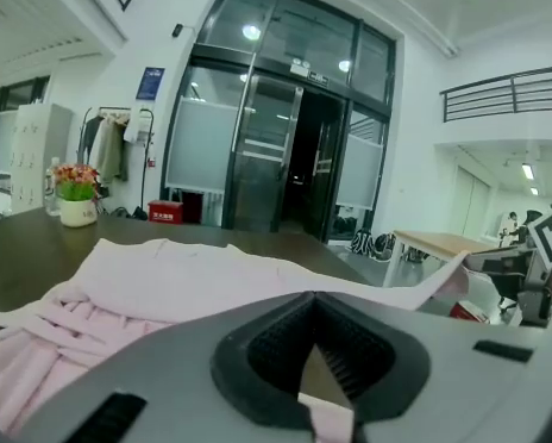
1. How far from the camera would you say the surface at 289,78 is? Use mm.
2184 millimeters.
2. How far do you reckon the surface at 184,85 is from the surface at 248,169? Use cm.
Best guess: 156.5 centimeters.
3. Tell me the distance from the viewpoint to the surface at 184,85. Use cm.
It's 208.9 centimeters away.
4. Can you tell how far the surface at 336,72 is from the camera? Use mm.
Roughly 2335 millimeters from the viewpoint.
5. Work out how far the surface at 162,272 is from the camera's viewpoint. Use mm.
About 351 millimeters from the camera.
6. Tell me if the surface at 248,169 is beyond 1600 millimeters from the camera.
yes
